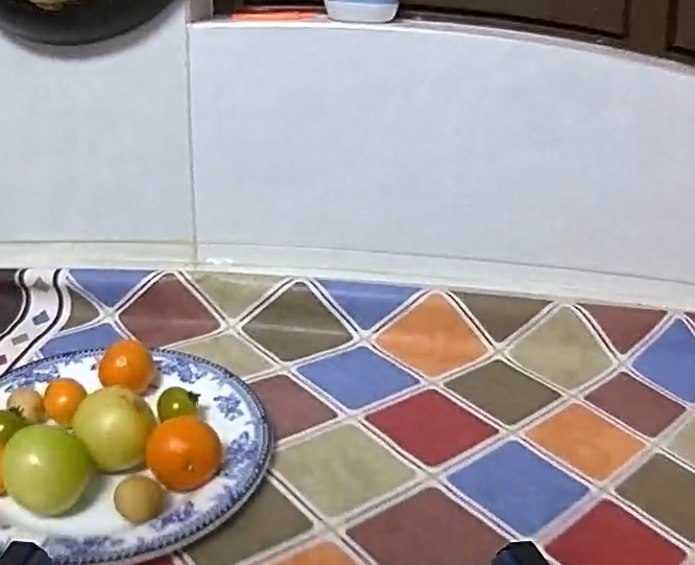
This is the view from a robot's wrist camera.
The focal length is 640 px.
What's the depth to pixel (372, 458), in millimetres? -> 381 millimetres
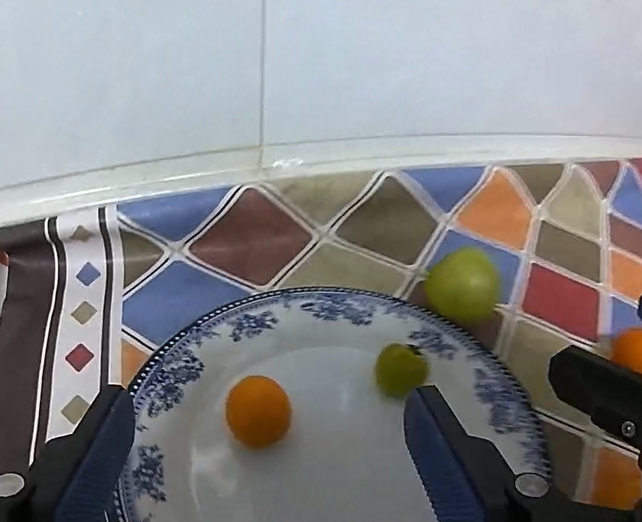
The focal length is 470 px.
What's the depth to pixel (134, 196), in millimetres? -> 300 millimetres
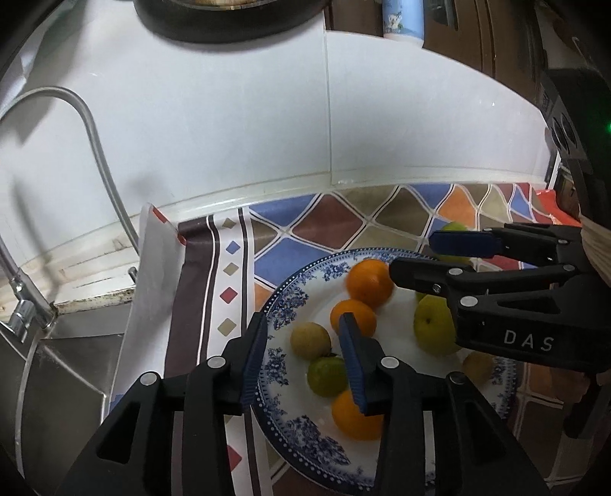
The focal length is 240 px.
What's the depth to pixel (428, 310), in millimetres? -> 141 millimetres
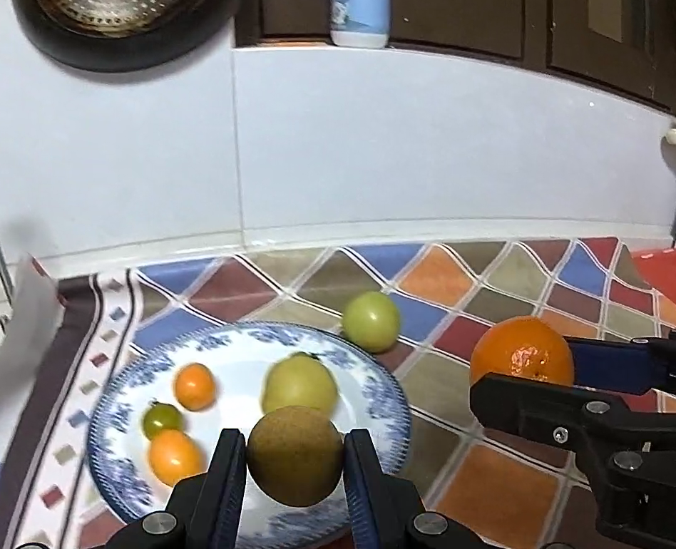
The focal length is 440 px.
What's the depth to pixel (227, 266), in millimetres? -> 421 millimetres
